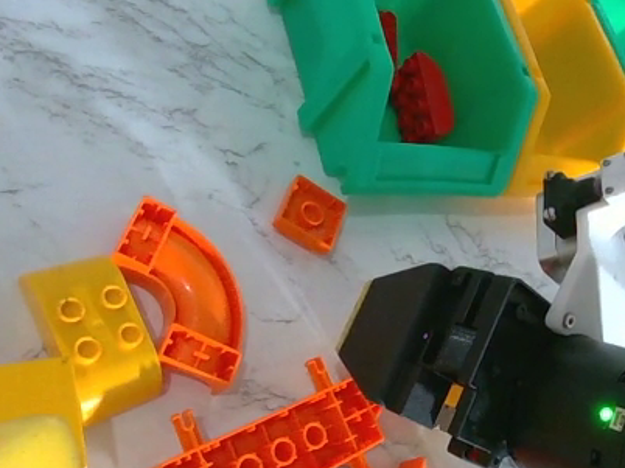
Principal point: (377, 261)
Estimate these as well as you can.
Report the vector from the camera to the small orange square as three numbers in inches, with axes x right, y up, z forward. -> (-1.3, 1.0, 12.6)
